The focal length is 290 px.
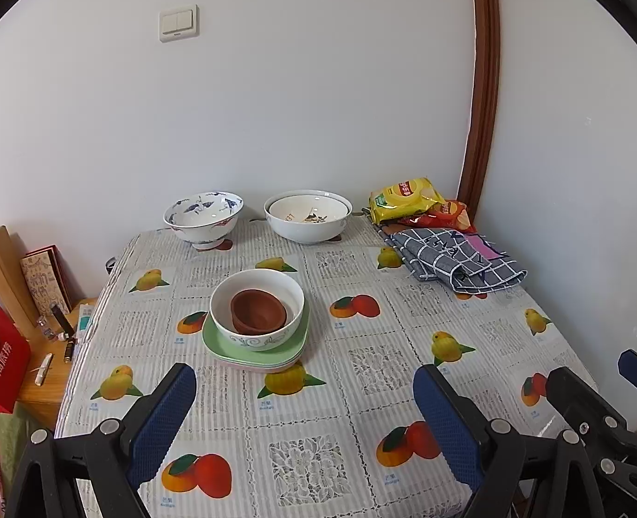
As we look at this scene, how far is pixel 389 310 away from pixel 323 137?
0.454 m

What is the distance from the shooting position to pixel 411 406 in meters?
0.315

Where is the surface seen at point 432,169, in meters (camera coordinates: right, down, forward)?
(0.343, -0.276, 0.787)

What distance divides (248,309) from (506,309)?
481 mm

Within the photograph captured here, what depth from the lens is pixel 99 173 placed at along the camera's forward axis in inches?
21.68

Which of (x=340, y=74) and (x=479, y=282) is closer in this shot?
(x=479, y=282)

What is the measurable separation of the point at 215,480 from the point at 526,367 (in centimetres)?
48.3

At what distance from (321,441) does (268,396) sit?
0.087m

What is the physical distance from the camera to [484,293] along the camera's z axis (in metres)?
0.513

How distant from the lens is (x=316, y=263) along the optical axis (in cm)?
56.5

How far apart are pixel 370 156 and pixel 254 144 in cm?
30.6

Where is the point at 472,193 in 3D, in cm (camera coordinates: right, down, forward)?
(49.2, -22.1, 81.0)

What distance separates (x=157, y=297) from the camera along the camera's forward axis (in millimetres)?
459

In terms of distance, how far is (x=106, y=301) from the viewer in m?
0.439

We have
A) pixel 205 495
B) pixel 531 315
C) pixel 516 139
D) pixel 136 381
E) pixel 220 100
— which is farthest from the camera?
pixel 516 139

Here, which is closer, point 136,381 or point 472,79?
point 136,381

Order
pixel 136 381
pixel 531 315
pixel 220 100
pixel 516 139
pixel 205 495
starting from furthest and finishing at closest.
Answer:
pixel 516 139, pixel 220 100, pixel 531 315, pixel 136 381, pixel 205 495

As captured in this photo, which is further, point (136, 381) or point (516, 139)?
point (516, 139)

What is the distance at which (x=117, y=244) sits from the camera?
660mm

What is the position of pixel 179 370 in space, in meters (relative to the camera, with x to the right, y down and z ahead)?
(-0.054, 0.042, 0.095)

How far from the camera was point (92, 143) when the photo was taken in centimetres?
50.5

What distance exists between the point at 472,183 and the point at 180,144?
83.9 cm

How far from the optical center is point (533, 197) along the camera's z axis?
59.3cm
